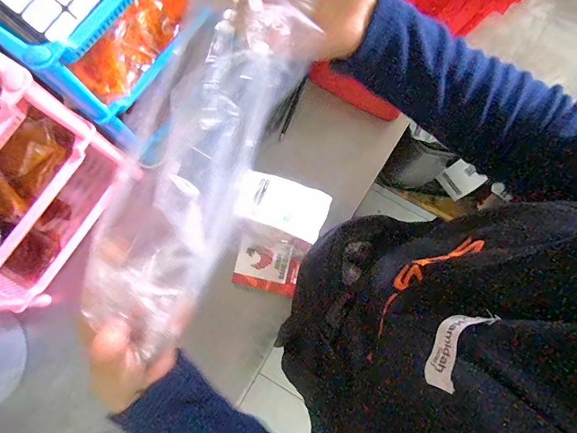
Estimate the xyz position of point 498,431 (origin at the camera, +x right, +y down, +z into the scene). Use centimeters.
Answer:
(16.8, 17.1, 30.2)

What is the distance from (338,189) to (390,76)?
0.46 m

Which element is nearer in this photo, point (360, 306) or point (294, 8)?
point (294, 8)

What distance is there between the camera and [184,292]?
11.21 inches

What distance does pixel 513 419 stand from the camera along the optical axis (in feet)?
0.99

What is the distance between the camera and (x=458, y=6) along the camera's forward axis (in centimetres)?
70.9

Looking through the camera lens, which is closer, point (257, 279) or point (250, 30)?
point (250, 30)

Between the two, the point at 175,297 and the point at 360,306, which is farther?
the point at 360,306

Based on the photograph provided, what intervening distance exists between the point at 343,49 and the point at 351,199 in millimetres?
500

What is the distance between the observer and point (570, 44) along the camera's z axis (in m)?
0.66

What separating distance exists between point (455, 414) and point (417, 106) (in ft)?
0.86

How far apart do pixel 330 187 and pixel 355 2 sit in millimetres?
502

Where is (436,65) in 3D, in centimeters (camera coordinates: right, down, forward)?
(11.9, -12.2, 30.5)

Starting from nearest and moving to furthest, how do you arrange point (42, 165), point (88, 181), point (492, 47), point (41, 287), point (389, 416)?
point (389, 416), point (42, 165), point (41, 287), point (88, 181), point (492, 47)

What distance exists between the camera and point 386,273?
37.6cm

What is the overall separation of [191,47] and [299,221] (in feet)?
1.07

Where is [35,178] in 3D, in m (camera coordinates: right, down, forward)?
(-0.341, -0.051, 0.509)

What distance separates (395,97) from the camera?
0.33 meters

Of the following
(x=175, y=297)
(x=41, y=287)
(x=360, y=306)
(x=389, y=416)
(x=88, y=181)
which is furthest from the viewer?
(x=88, y=181)

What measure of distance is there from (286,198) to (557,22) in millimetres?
558

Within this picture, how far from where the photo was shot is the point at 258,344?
25.11 inches

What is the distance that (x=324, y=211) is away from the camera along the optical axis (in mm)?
573

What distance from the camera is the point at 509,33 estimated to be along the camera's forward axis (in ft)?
2.25
